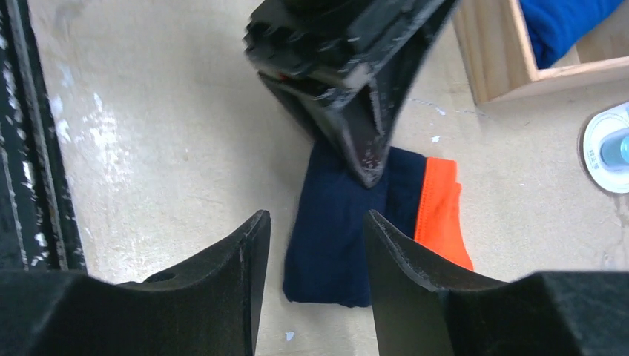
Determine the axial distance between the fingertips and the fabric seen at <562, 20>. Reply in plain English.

Measured along the approach axis, the fingertips are short of the fabric seen at <562, 20> by 127 millimetres.

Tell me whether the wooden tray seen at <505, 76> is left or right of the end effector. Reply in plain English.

For alignment with the wooden tray seen at <505, 76>, the direction of travel is right.

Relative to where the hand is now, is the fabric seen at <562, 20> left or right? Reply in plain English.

From the hand's current position, the fabric seen at <562, 20> is to the right.

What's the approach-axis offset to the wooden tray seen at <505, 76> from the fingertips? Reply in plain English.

Along the tool axis, the wooden tray seen at <505, 76> sits beyond the tool tip by 106 millimetres.

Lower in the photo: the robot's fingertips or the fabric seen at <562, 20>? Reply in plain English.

In the photo, the robot's fingertips appear lower than the fabric seen at <562, 20>.

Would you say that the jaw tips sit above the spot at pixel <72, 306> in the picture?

Yes.

